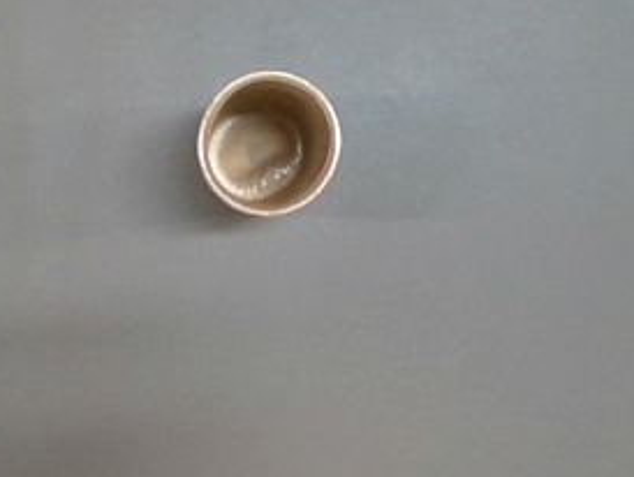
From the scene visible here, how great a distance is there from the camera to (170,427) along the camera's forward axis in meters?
0.640

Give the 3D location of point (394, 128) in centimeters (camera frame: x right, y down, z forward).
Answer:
(5.2, -7.5, 64.7)

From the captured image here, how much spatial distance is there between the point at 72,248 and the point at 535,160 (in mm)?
332

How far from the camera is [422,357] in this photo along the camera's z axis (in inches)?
26.00

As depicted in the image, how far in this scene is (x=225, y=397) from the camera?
2.113ft

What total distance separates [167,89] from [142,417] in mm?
235

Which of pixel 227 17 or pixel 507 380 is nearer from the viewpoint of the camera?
pixel 227 17

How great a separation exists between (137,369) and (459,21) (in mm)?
331

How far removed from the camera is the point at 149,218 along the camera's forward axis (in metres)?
0.629

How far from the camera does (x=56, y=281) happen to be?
0.623m

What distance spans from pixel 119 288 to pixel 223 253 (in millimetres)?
78

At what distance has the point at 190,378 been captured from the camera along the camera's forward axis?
0.640 metres

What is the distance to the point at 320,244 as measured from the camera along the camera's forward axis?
64.5 cm

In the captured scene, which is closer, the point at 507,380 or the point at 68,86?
the point at 68,86

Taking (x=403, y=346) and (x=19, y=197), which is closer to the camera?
(x=19, y=197)

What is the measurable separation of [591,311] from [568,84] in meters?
0.162

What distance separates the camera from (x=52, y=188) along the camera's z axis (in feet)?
2.028

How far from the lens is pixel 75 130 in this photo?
0.618 m

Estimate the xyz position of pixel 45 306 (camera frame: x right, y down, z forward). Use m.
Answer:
(-0.195, 0.049, 0.623)

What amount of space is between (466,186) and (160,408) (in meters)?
0.270

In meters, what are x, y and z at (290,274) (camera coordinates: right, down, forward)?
(-0.020, 0.026, 0.644)
